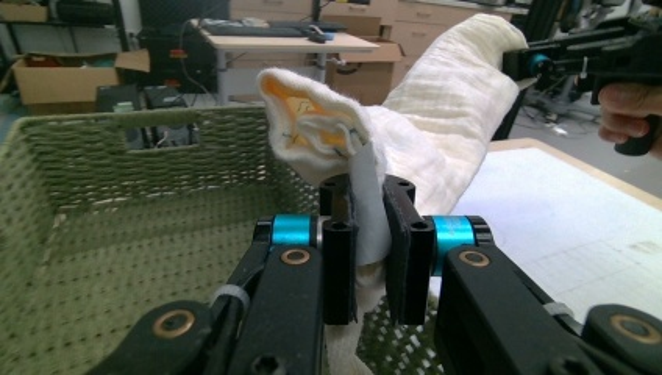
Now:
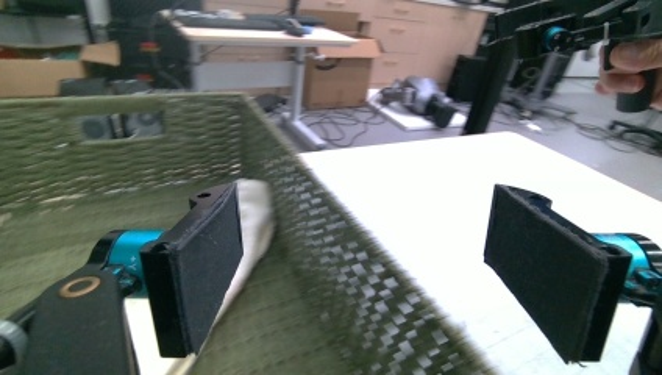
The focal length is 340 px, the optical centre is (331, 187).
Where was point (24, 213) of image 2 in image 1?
[77, 213]
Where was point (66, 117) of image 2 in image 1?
[115, 130]
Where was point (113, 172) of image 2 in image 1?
[153, 178]
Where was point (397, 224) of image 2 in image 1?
hidden
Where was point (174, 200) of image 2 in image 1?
[207, 204]
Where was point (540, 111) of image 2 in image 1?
[567, 114]
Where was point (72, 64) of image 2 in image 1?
[108, 71]
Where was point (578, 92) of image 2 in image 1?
hidden
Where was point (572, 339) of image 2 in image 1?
on the gripper
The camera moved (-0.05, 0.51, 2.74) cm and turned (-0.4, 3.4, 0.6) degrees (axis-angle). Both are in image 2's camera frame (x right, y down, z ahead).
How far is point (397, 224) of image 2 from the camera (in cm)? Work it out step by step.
Same point in image 1: hidden, so can't triangulate
Depth by eye: about 42.8 cm
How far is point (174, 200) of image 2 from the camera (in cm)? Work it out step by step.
Same point in image 1: (207, 204)
Lens distortion: small
Without the rotation = (207, 204) rotated by (0.4, -3.4, -0.6) degrees = (184, 203)
Shift in x = 184 - 174 = 10 px
Pixels from centre = 184 - 331 = -147 px
Depth = (focal length * move right - pixels from centre * move ahead) / shift = (340 * (-0.05) - (-147) * 2.74) / 10 = (-17 - (-402.78)) / 10 = 385.78 / 10 = 38.6 cm
